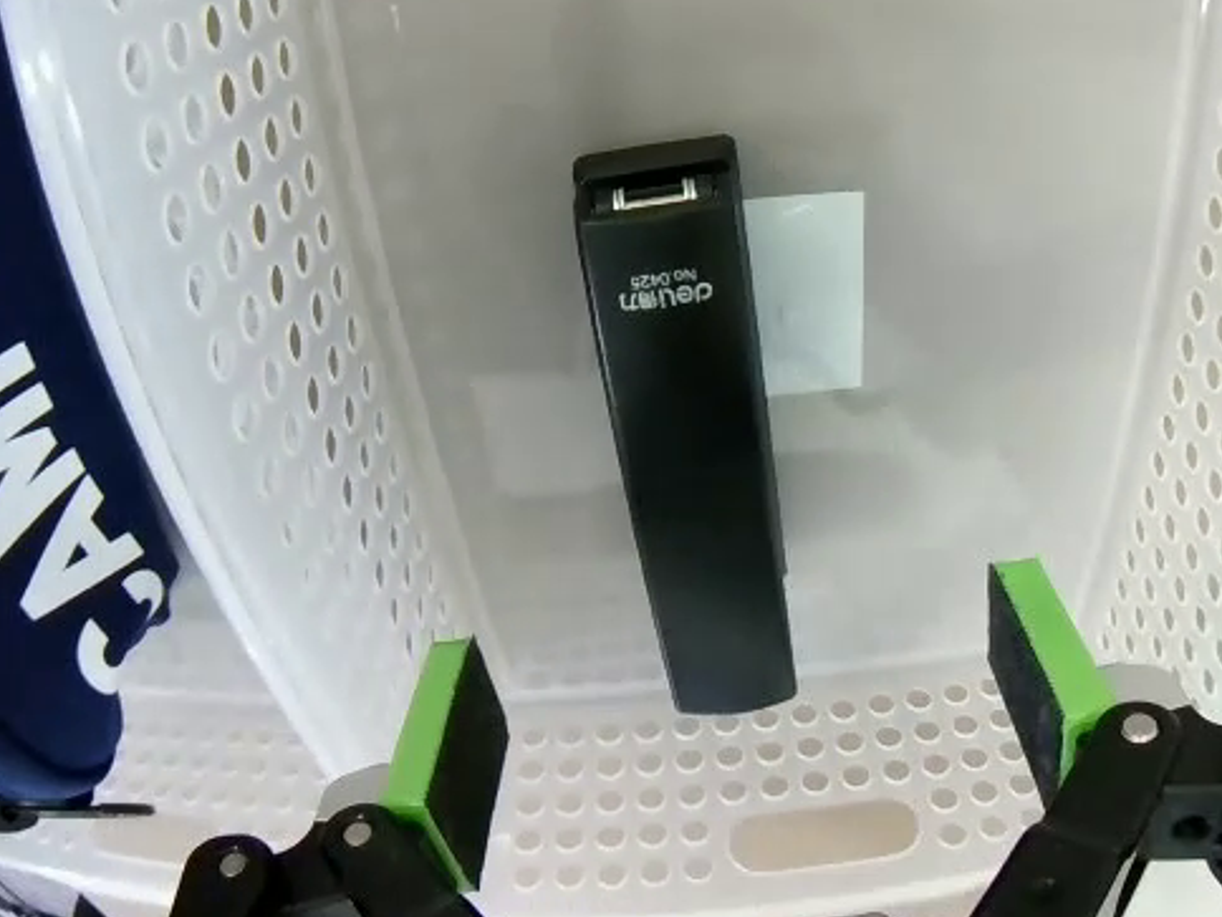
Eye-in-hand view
Would a finger opening of 2 inches be too small for the black stapler? Answer yes or no.
Answer: no
in this photo, which way does the black stapler have to slide to end up at the navy pouch: right or left?
Answer: left
